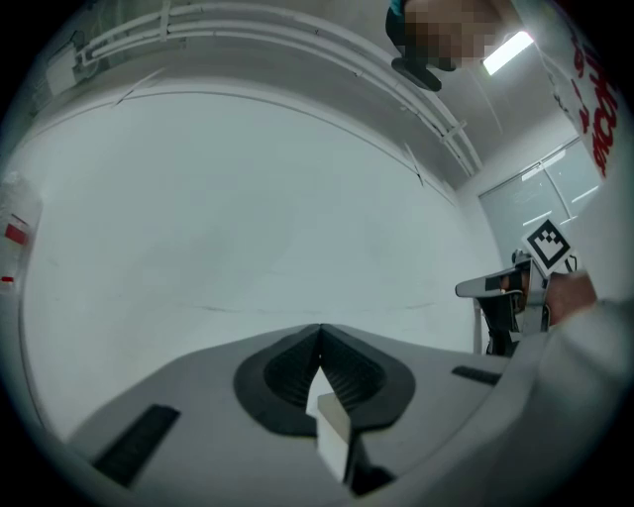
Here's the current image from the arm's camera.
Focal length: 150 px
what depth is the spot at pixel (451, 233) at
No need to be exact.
42 in
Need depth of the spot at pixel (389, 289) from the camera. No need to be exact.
21 in
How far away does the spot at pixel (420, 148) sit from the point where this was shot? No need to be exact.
67 in
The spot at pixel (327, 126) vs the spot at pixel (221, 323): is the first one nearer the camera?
nope
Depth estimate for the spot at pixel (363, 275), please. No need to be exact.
20 in
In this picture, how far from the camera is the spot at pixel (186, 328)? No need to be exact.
10 in
